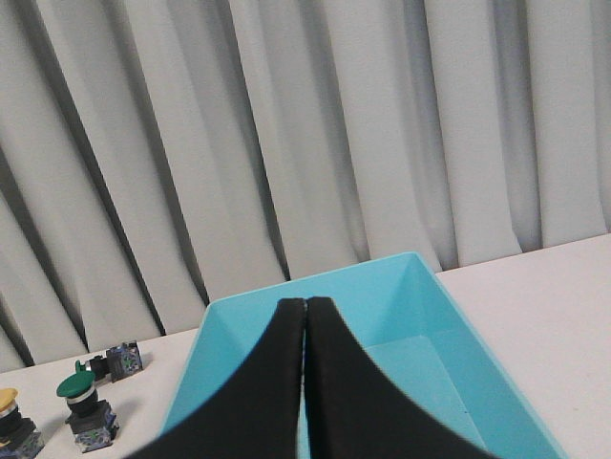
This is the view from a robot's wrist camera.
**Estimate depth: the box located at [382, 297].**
53.2 cm.

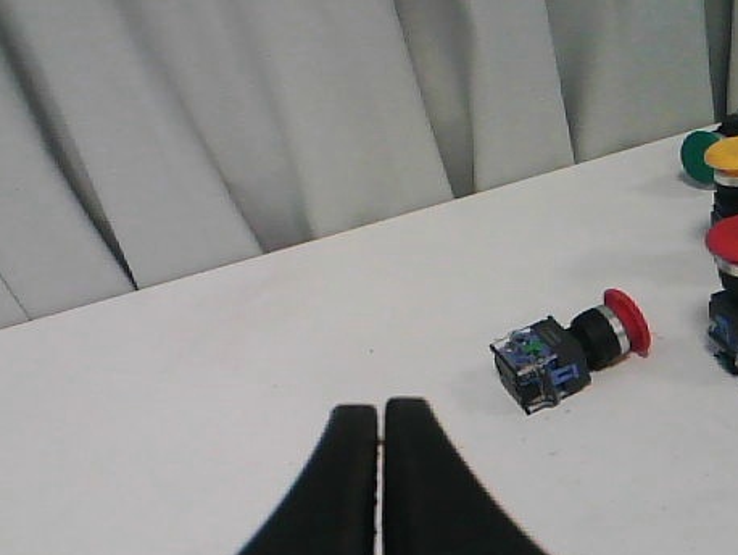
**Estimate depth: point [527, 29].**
57.0 cm.

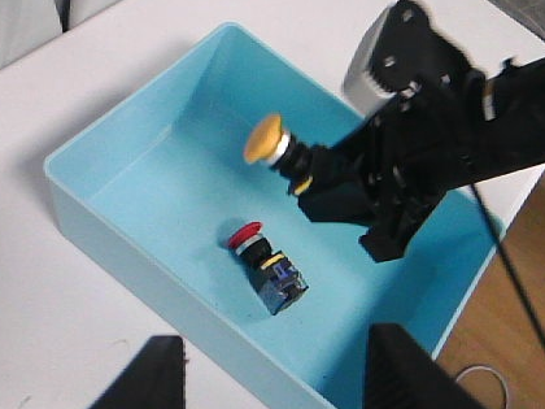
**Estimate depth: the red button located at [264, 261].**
54.4 cm.

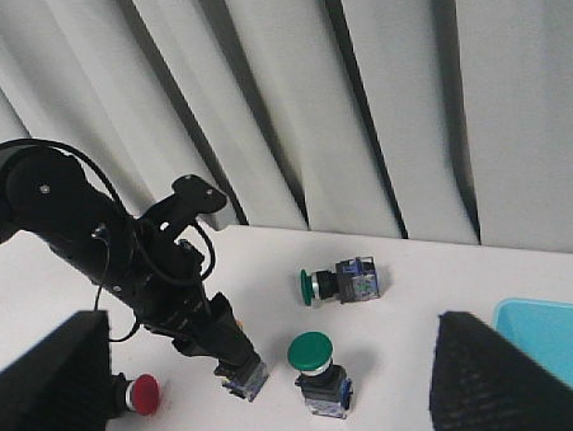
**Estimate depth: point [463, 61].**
50.0 cm.

